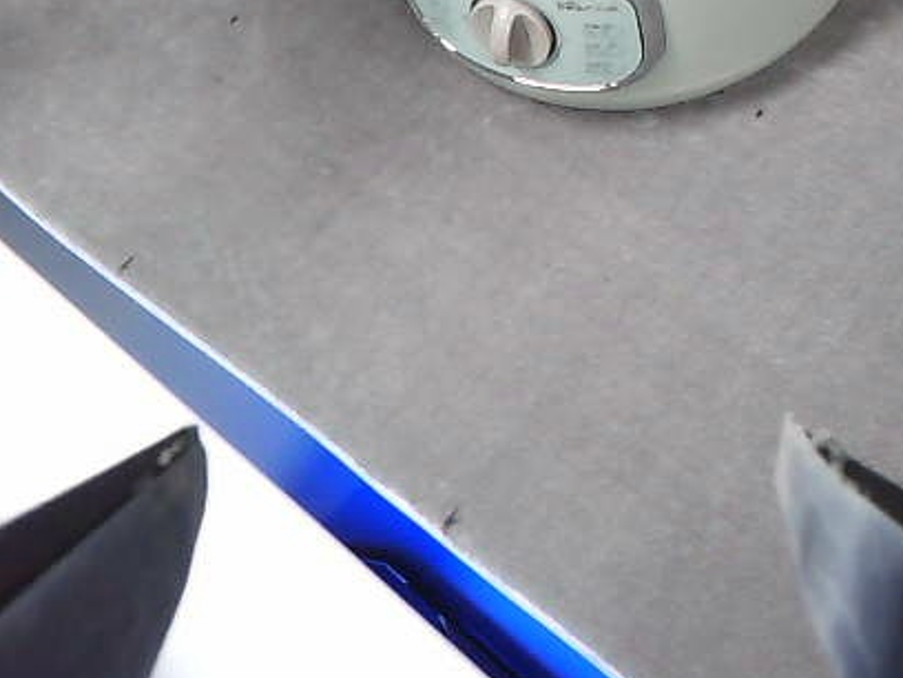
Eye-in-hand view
1. Determine if the end effector, advanced 20 cm along its pointing direction, would still be short of the pot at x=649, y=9.
A) Yes
B) No
A
2. Is it a move to the right to line the TCP up with the pot?
A) No
B) Yes
B
